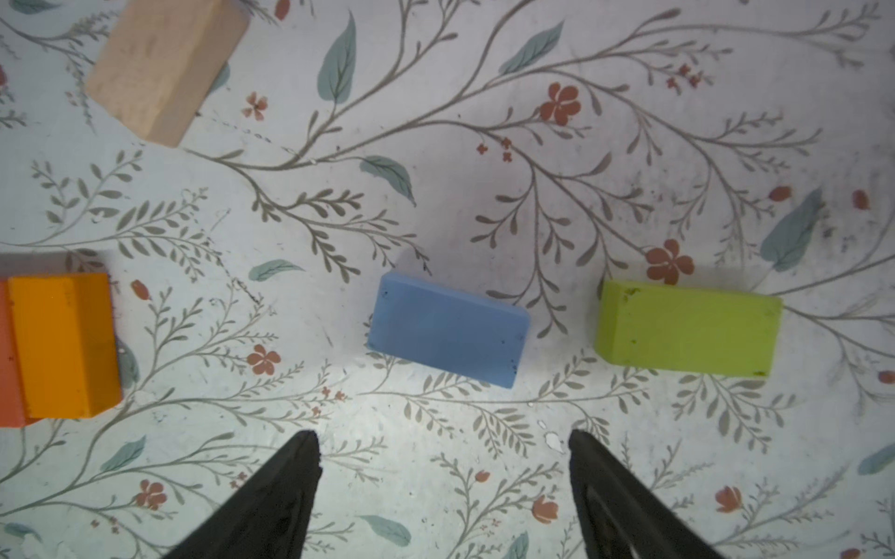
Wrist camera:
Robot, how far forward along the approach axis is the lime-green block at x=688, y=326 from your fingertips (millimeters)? 35 mm
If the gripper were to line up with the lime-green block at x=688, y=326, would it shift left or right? Right
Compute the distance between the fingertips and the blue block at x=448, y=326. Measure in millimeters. 41 mm
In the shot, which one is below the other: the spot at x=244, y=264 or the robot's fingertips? The robot's fingertips
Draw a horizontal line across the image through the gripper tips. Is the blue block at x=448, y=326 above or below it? Above
